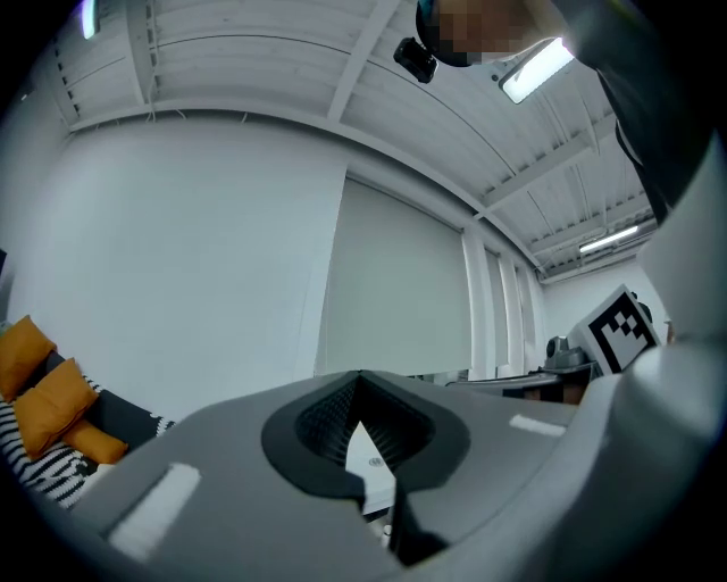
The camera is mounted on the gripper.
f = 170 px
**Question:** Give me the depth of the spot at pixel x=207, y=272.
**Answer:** The camera sees the spot at pixel x=207, y=272 at a depth of 0.653 metres.

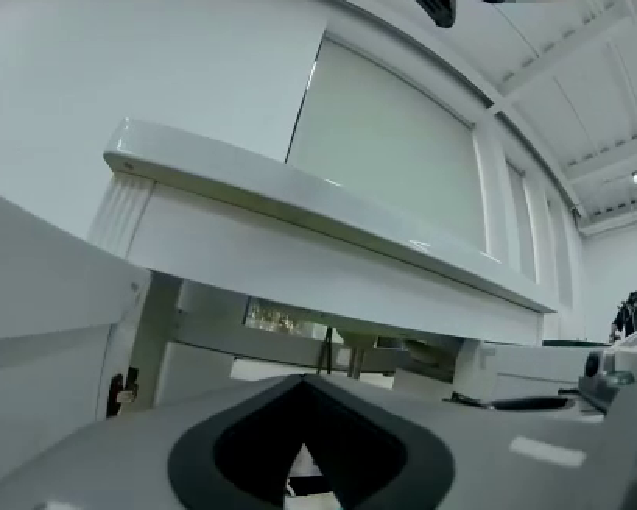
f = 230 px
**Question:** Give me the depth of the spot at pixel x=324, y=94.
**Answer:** The camera sees the spot at pixel x=324, y=94 at a depth of 1.214 metres.

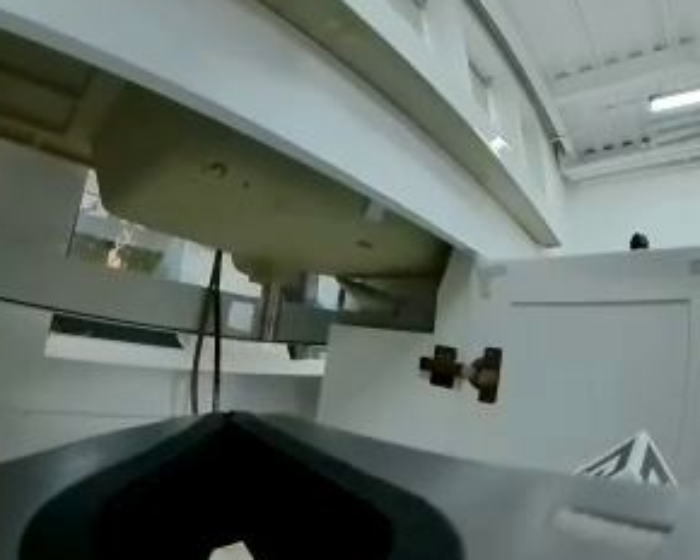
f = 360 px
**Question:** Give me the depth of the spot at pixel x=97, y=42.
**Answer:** The camera sees the spot at pixel x=97, y=42 at a depth of 0.114 metres.

